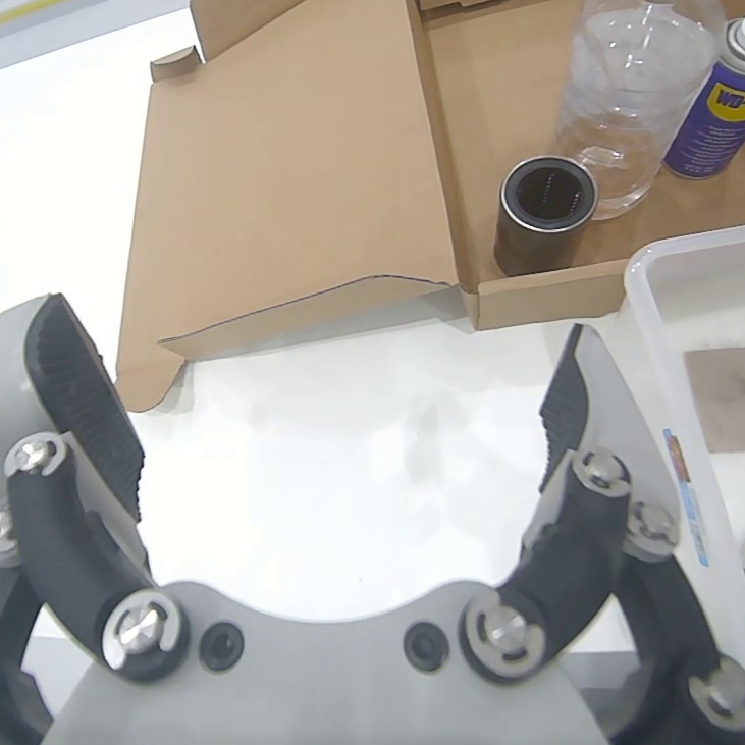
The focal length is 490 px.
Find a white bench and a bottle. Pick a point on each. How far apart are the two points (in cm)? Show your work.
White bench: pixel (293, 457), depth ≈ 32.4 cm
Bottle: pixel (633, 89), depth ≈ 21.9 cm
Gap across the image ≈ 25.9 cm
Depth gap = 32.4 - 21.9 = 10.5 cm
Distance = √(gap across the image² + depth gap²) = √(25.9² + 10.5²) = 27.9 cm
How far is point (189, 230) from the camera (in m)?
0.396
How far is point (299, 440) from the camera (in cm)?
32.7
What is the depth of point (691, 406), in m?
0.193
